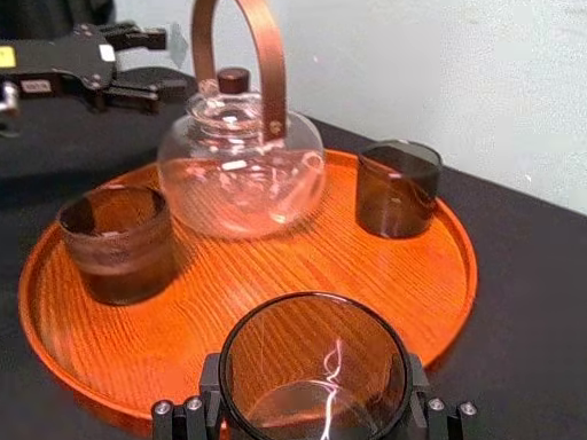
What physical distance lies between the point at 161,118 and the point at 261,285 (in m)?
0.389

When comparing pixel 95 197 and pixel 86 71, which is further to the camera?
pixel 86 71

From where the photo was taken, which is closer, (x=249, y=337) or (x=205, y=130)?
(x=249, y=337)

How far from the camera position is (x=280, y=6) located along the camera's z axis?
0.609m

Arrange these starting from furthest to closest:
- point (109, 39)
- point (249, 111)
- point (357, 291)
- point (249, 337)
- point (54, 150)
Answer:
point (54, 150) → point (109, 39) → point (249, 111) → point (357, 291) → point (249, 337)

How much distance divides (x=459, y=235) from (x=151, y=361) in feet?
0.801

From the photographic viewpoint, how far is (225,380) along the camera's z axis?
16.3 cm

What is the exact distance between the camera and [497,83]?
43.6 centimetres

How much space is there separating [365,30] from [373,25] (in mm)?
12

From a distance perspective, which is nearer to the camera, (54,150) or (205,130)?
(205,130)

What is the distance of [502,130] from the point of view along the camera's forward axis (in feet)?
1.471

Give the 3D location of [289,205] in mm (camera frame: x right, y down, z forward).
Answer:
(-3, -11, 347)

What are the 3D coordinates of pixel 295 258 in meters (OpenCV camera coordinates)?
(0.001, 0.030, 0.352)

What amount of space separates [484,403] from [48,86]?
0.377 meters

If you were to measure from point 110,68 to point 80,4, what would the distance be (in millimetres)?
715

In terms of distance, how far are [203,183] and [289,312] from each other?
0.590 feet

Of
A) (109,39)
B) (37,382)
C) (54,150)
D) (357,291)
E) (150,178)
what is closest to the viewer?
(37,382)

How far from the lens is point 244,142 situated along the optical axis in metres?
0.339

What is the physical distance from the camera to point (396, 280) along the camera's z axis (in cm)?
32.8

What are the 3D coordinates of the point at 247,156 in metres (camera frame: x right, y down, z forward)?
(-0.034, -0.047, 0.337)

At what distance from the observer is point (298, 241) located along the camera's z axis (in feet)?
1.219

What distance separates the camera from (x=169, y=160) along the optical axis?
365 mm

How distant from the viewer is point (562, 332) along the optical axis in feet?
0.941
